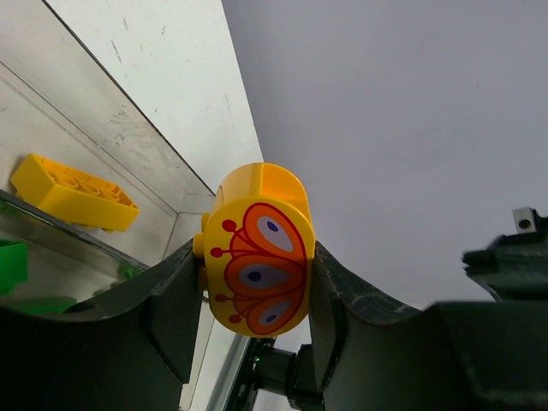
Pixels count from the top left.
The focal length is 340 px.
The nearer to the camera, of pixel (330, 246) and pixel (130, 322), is pixel (130, 322).
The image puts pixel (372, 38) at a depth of 41.9 centimeters.
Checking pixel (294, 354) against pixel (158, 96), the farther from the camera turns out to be pixel (294, 354).
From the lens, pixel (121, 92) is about 17.9 centimeters away.
